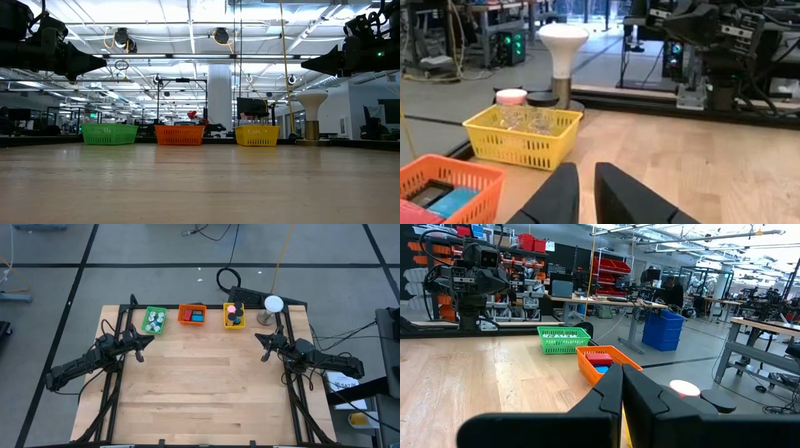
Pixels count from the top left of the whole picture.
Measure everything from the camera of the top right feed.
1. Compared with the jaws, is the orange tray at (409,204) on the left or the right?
left
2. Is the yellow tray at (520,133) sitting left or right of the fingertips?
left
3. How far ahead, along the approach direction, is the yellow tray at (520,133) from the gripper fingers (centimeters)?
38.0
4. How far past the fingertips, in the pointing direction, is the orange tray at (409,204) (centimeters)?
20.7
